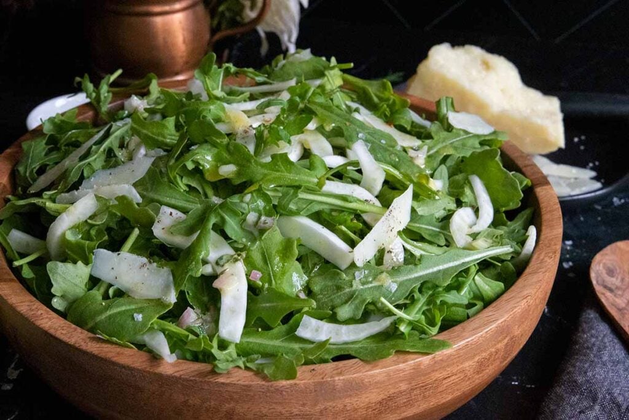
What is the true length of the arugula leaf at pixel column 355, row 348, not its size in pixels in cm? Round it. Number only.
Answer:
9
Give me the range from the camera to the arugula leaf at pixel column 355, row 348. Give it in cm. Round it. Number only.
Answer:
45
